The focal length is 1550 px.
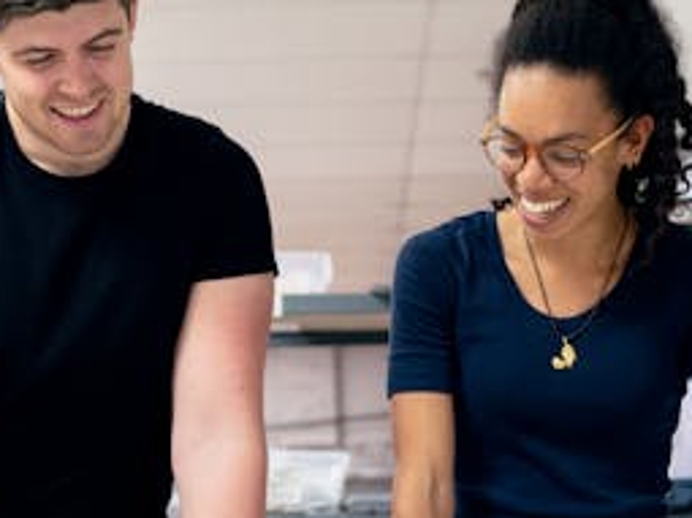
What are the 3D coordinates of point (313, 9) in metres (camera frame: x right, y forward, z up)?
(-0.09, 4.34, 0.70)

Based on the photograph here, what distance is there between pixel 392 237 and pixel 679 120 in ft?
18.0

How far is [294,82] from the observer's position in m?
4.95

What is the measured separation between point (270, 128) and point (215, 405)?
4099 millimetres

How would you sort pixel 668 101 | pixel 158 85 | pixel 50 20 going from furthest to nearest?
pixel 158 85 > pixel 668 101 > pixel 50 20

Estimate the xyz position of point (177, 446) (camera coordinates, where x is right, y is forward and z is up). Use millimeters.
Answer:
(-152, 1396, -169)

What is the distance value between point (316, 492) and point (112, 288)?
1473 millimetres

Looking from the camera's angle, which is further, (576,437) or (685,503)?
(685,503)

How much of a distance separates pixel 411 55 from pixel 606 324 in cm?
334

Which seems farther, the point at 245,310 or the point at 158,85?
the point at 158,85

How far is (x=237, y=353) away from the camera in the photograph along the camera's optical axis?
1.39 m

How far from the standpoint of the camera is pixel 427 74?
16.1ft

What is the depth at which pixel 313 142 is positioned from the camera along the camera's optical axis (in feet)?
18.4

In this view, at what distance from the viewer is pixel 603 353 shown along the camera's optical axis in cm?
143

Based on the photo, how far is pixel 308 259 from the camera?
3325mm

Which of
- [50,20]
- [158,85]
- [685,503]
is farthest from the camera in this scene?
[158,85]

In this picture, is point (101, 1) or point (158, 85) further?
point (158, 85)

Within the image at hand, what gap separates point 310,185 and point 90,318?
15.8ft

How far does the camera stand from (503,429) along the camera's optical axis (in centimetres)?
143

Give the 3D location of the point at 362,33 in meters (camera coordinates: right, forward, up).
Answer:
(0.05, 4.54, 0.66)

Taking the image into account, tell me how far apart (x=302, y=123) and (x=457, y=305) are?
13.0 feet

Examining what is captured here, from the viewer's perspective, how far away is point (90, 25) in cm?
127

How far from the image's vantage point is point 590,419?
1420mm
